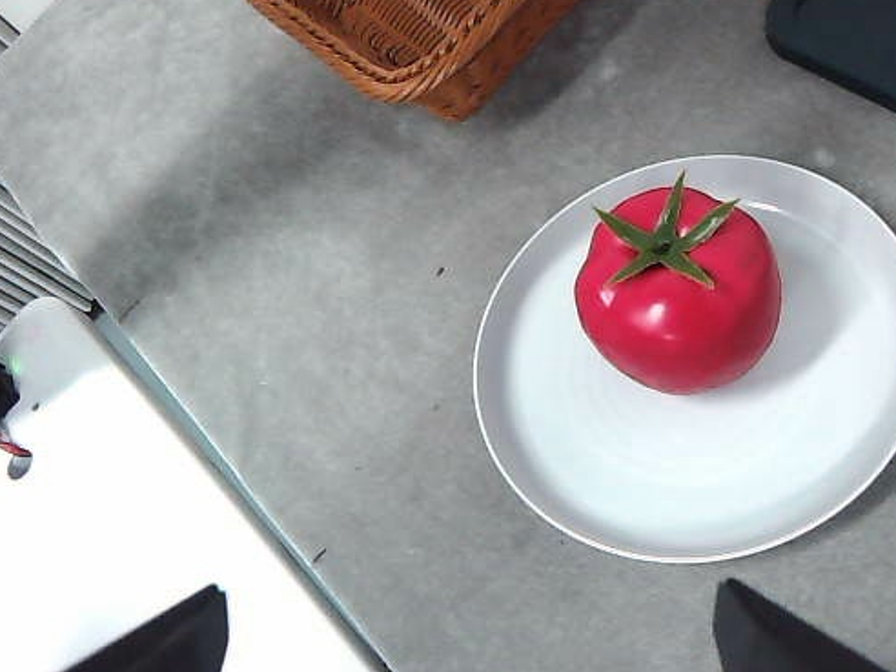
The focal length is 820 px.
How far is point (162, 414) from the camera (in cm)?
47.3
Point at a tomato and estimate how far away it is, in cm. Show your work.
Position in the image: (678, 286)
Edges: (637, 195), (719, 385)
Apparent span = √((719 - 637)² + (385 - 195)²) = 207 px
Physical span ≈ 8.3 cm
Distance from the camera = focal length × physical span / apparent span = 820 × 8.3 / 207 = 32.9 cm
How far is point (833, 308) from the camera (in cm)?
34.1
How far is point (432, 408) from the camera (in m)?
0.402
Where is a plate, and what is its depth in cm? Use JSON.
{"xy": [714, 476], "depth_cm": 33.6}
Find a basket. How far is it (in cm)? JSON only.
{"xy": [381, 17], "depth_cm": 51.0}
